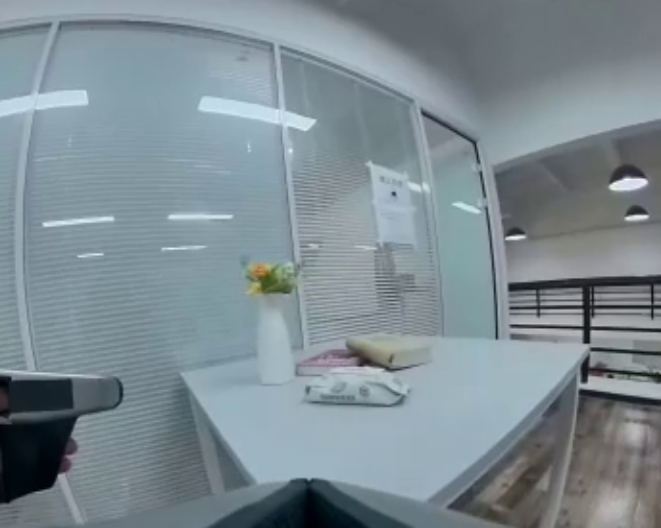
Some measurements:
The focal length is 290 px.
What's the depth to point 64,450?
a: 23.0 centimeters b: 41.6 centimeters c: 75.2 centimeters d: 12.7 centimeters

d

Give me the depth of point 350,308.
a: 638.0 centimeters b: 307.5 centimeters c: 148.2 centimeters d: 1323.9 centimeters

c

Guess how far point 283,440 is from the lens.
a: 6.4 centimeters b: 37.0 centimeters c: 11.5 centimeters d: 20.7 centimeters

b

Depth reading at point 158,415?
a: 51.1 centimeters b: 87.3 centimeters

b

